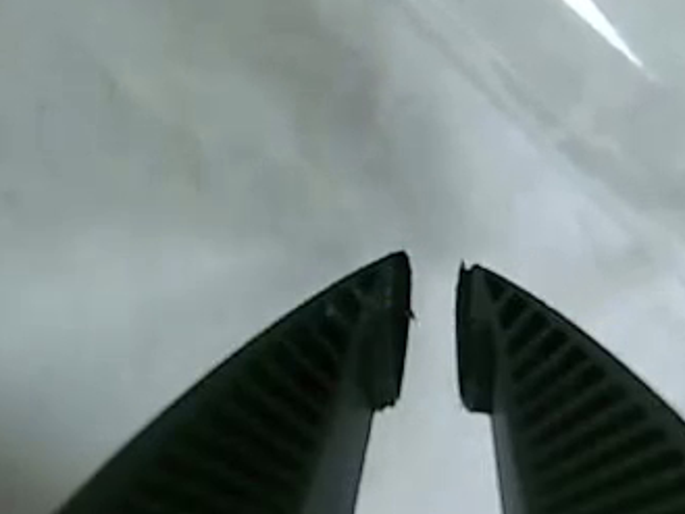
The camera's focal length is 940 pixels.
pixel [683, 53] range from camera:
12.1 centimeters.
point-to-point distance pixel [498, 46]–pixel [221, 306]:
5.8 centimeters.
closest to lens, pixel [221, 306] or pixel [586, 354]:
Pixel [586, 354].
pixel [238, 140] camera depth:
13.9 centimeters.
